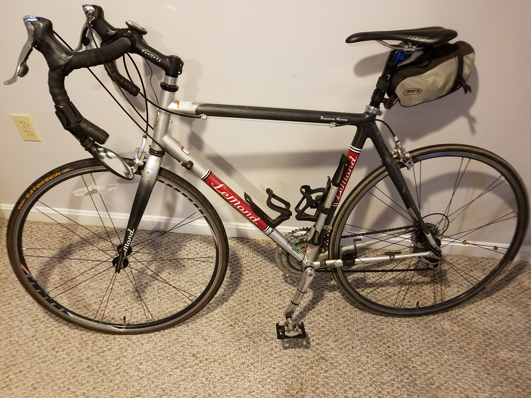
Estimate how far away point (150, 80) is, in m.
1.019
